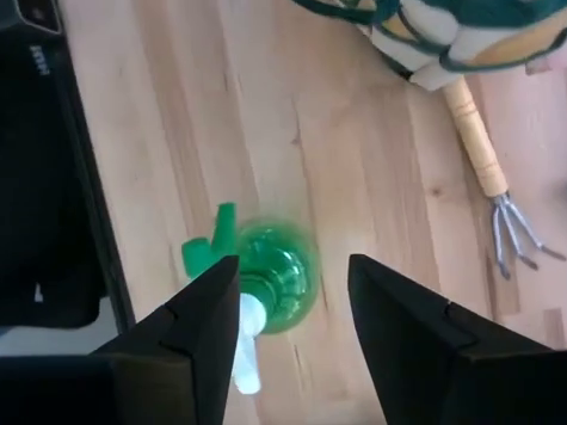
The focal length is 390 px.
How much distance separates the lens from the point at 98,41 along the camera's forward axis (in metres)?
0.330

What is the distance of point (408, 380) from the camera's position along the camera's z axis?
7.4cm

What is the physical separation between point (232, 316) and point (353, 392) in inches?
11.89

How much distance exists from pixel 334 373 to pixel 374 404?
4.4 cm

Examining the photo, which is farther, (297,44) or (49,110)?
(49,110)

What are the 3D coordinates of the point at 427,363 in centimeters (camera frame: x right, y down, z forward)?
(2.4, 2.6, 6.7)

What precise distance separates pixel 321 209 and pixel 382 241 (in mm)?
57

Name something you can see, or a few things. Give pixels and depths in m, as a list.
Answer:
- green spray bottle [270,277]: 0.250 m
- wooden-handled rake fork [488,189]: 0.310 m

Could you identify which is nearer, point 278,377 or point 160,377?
point 160,377

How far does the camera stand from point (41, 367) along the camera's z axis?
0.111 ft

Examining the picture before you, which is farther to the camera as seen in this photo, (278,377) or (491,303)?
(278,377)

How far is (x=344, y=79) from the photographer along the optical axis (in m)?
0.313

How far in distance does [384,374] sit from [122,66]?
0.336 meters

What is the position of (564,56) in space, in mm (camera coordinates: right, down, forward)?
(206, -115, 293)

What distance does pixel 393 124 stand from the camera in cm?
31.3

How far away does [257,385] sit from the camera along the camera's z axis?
20.8 centimetres

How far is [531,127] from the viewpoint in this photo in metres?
0.302

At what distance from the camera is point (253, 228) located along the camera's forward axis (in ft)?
1.095
